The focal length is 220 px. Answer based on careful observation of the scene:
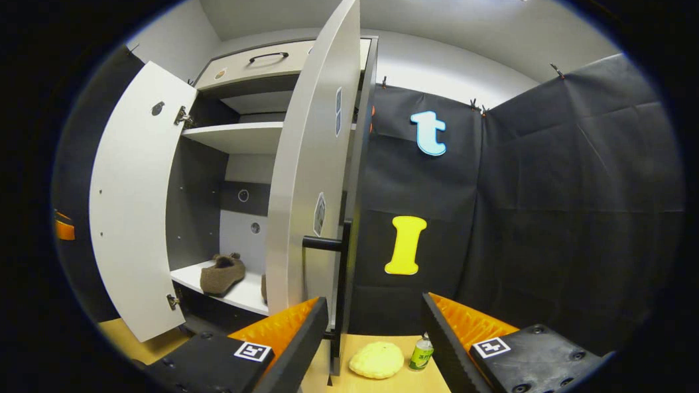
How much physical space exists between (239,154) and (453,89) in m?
1.42

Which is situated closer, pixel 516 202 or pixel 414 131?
pixel 516 202

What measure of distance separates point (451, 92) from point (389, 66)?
0.52 meters

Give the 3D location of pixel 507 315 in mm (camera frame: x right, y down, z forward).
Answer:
(613, 534, 527)

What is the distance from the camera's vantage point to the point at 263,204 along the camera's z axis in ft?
2.21

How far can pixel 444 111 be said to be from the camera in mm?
996

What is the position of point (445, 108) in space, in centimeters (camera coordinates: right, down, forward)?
(52.1, -56.9, 100.0)

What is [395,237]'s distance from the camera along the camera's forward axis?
925mm

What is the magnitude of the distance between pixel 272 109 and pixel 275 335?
0.79m

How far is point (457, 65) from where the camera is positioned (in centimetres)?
131.9

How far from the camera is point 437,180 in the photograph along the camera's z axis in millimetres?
946

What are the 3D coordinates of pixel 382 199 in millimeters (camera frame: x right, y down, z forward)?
(151, 13, 947)

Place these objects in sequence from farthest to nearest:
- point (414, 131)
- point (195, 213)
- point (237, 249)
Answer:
point (414, 131) → point (237, 249) → point (195, 213)

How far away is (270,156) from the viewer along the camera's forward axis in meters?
0.70

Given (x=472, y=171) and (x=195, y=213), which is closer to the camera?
(x=195, y=213)

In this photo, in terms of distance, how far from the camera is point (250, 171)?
695 millimetres

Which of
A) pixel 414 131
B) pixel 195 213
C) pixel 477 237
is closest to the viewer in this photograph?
pixel 195 213

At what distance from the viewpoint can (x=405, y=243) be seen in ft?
3.02

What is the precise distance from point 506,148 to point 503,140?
0.05 meters

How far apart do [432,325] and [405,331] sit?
1.06 meters

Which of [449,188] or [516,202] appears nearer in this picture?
[516,202]

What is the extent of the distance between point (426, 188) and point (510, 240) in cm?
47.4

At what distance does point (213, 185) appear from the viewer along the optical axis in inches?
25.66
